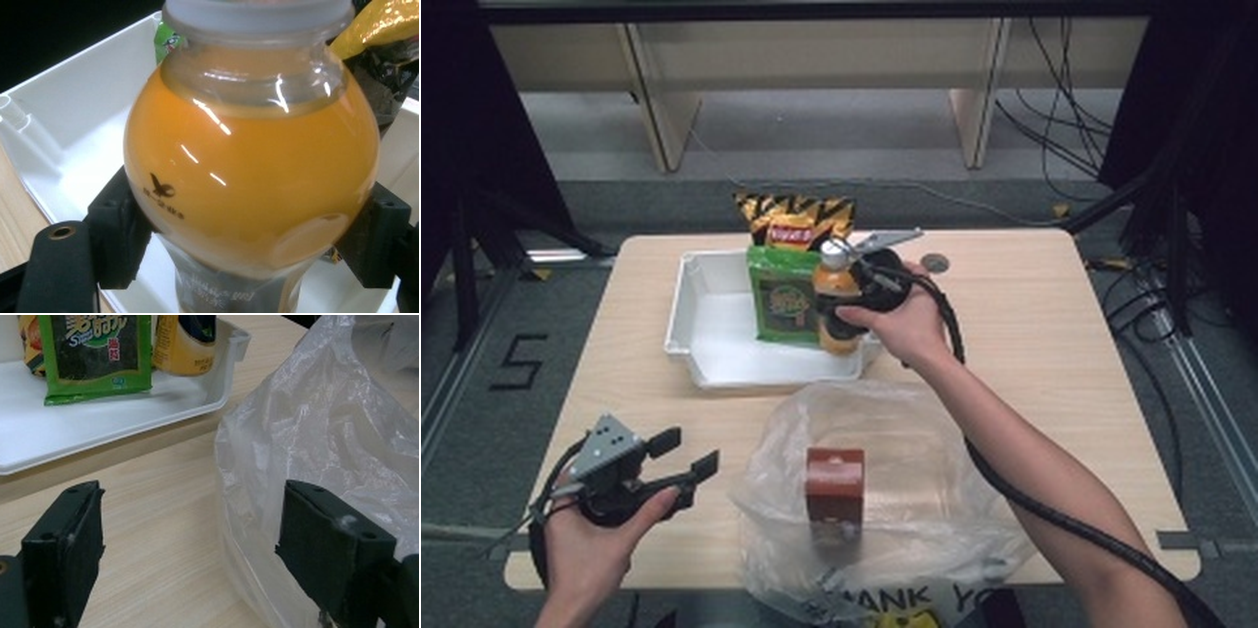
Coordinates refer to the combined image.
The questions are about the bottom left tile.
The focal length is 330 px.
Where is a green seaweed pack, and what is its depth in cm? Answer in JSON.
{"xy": [97, 344], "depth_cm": 30.8}
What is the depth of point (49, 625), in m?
0.07
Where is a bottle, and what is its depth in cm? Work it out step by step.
Location: (186, 335)
Edge pixels: (156, 336), (215, 336)
Span in the image = 215 - 156 = 59 px
Actual span ≈ 5.3 cm
Distance from the camera = focal length × actual span / span in the image = 330 × 5.3 / 59 = 29.6 cm
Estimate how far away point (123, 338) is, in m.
0.32
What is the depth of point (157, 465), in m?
0.28
